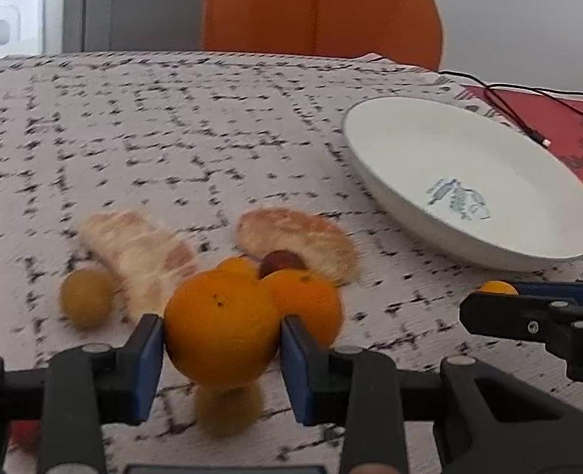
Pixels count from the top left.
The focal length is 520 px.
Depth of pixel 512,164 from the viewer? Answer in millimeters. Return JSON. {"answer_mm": 407}
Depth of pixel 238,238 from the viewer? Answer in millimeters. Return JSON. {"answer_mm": 280}
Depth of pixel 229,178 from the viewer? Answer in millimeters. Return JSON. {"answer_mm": 326}
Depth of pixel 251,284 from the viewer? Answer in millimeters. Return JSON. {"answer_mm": 149}
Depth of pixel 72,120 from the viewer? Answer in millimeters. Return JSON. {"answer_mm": 350}
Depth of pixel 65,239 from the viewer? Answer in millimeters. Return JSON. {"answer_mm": 250}
